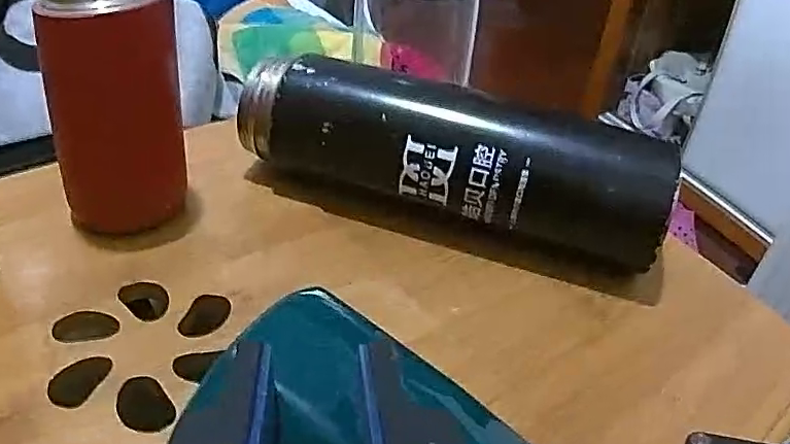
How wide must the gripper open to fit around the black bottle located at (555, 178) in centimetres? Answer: 5.7cm
